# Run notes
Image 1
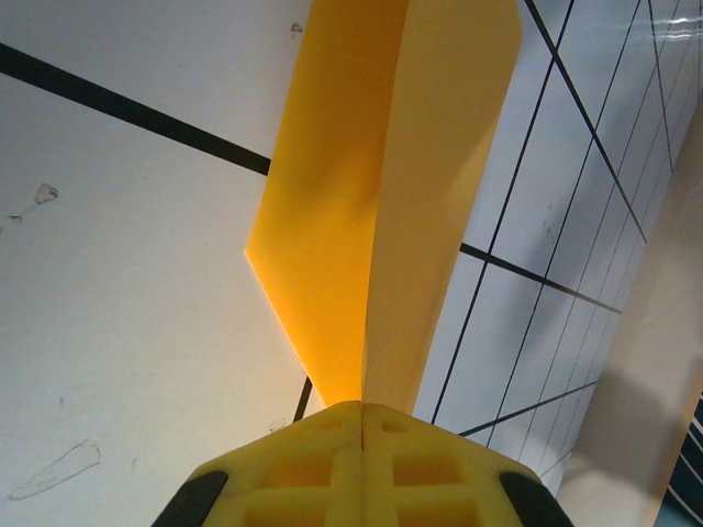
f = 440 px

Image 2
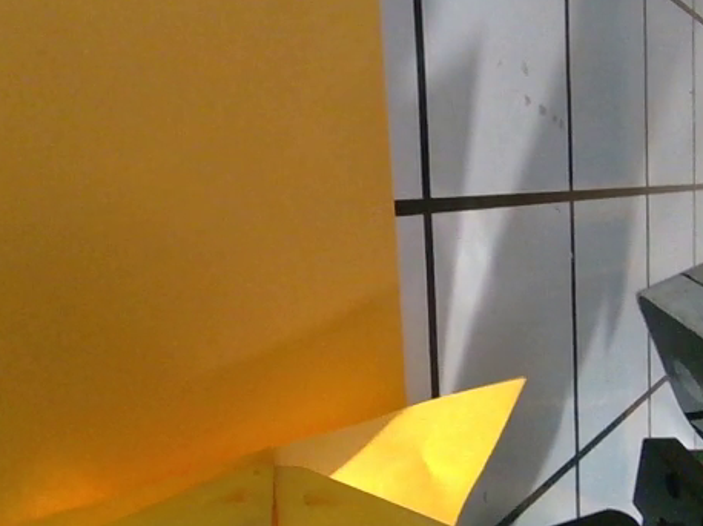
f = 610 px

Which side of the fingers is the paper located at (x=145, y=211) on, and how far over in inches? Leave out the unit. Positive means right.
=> -0.8
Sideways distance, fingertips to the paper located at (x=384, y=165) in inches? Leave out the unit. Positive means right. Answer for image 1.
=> +0.3
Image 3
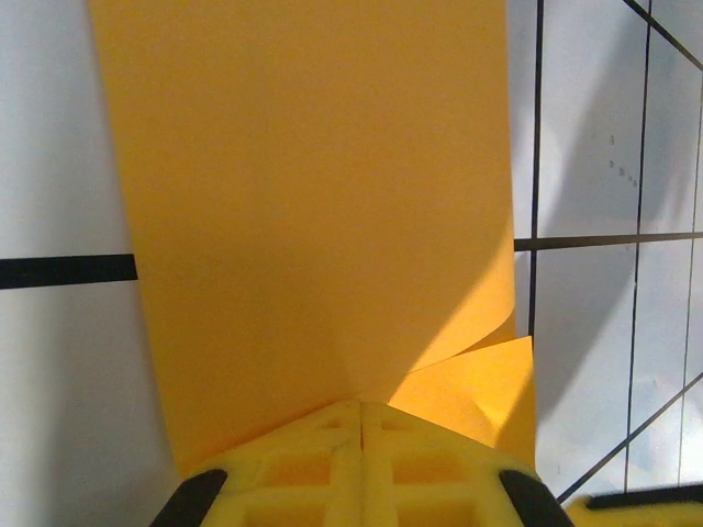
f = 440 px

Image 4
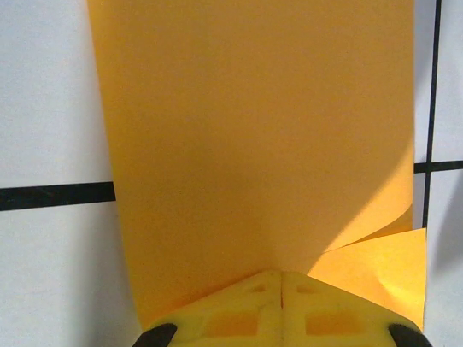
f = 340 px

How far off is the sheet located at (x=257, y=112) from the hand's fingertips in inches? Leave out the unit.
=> 1.9
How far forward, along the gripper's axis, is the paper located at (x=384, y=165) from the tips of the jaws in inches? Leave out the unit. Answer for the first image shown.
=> 2.1
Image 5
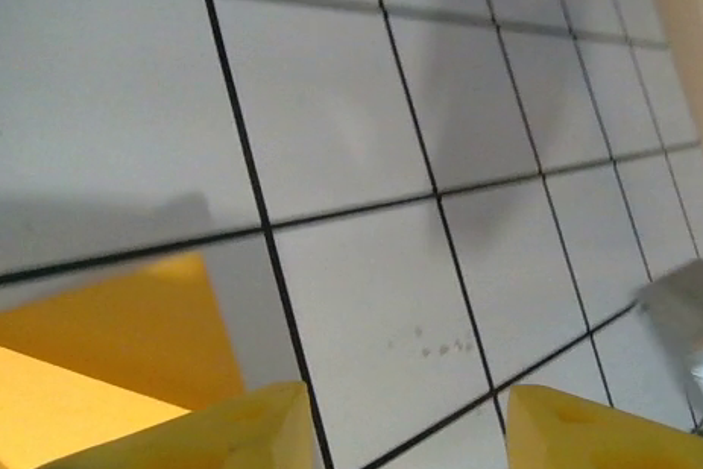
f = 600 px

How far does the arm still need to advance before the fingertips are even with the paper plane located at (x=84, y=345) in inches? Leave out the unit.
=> 2.7
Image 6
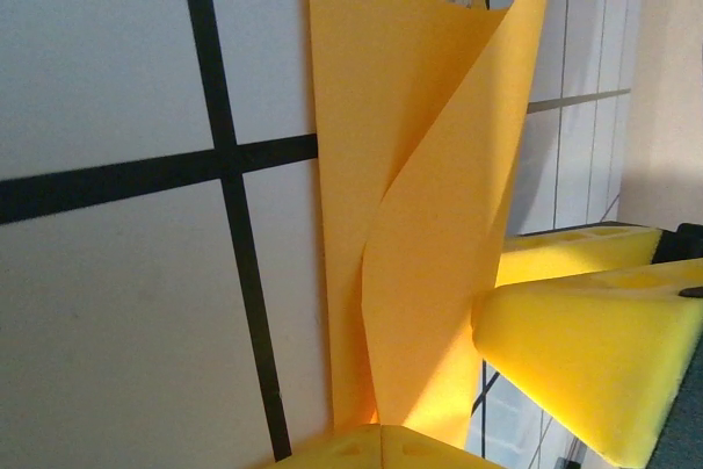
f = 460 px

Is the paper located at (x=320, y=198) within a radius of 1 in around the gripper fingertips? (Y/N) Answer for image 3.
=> N
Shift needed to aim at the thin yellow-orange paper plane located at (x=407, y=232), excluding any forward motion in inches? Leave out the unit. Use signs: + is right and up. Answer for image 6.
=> (+0.3, +1.5)
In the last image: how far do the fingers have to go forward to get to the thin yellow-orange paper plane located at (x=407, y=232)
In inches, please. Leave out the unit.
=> 0.9
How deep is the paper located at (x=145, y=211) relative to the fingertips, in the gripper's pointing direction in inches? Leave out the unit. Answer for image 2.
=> 0.8
